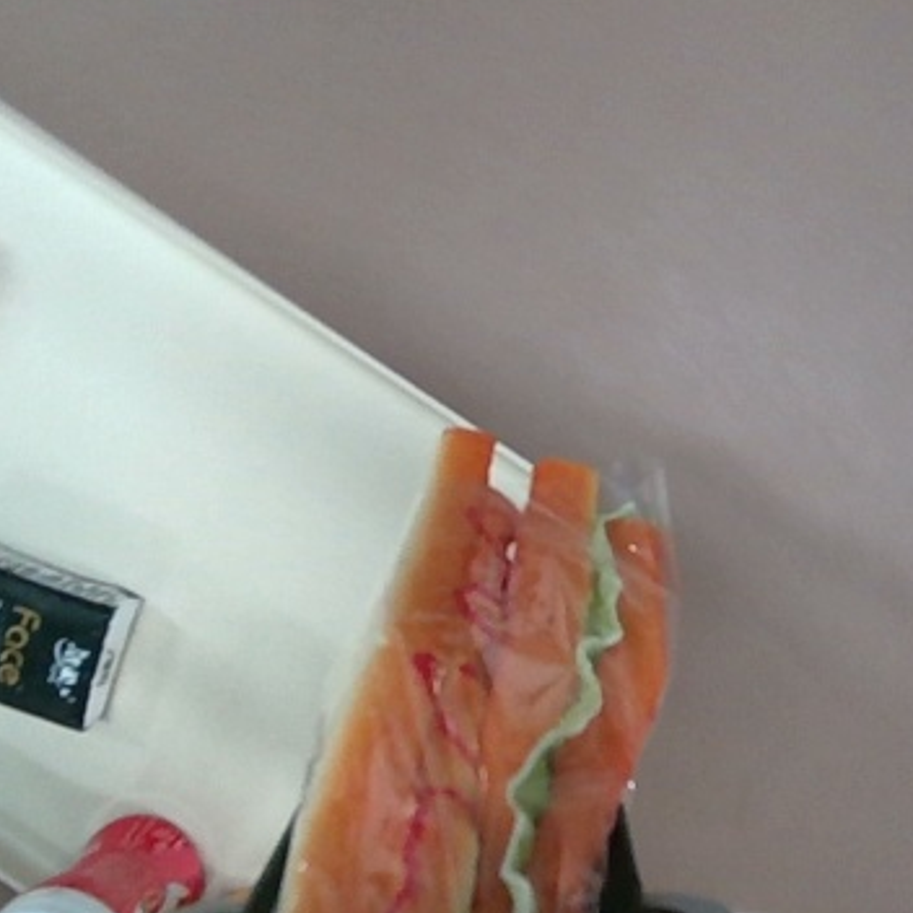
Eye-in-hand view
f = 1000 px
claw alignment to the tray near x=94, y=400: left 16.4 cm, up 6.1 cm
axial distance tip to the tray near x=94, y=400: 24.8 cm
